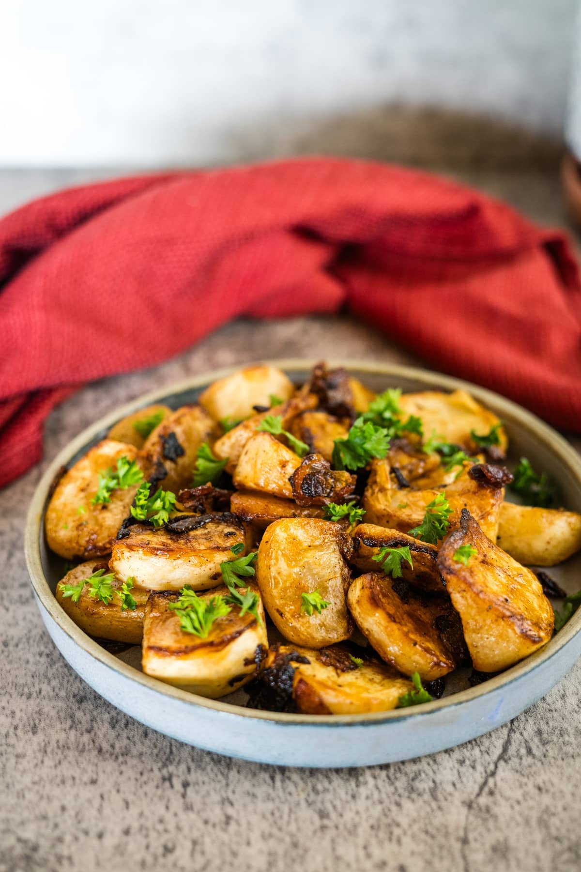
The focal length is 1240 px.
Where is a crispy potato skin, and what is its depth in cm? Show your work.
Position in the image: (494, 600)
Opposite edges: (463, 513), (522, 658)
Span in pixels = sqrt((522 - 463)^2 + (658 - 513)^2) = 157 px
Physical span ≈ 5.2 cm
Depth = focal length * physical span / span in pixels = 1240 * 5.2 / 157 = 41.1 cm
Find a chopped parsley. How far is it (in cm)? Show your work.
Position in the image: (360, 445)
Opposite edges: (333, 463), (386, 430)
Span in pixels = sqrt((386 - 333)^2 + (463 - 430)^2) = 62 px
Physical span ≈ 2.4 cm
Depth = focal length * physical span / span in pixels = 1240 * 2.4 / 62 = 48.0 cm
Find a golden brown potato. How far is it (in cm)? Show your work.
Position in the image: (328, 681)
Opposite edges: (260, 679), (411, 684)
Span in pixels = sqrt((411 - 260)^2 + (684 - 679)^2) = 151 px
Physical span ≈ 5.0 cm
Depth = focal length * physical span / span in pixels = 1240 * 5.0 / 151 = 41.1 cm
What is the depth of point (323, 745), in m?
0.400
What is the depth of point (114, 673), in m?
0.412
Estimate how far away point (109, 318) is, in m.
0.624
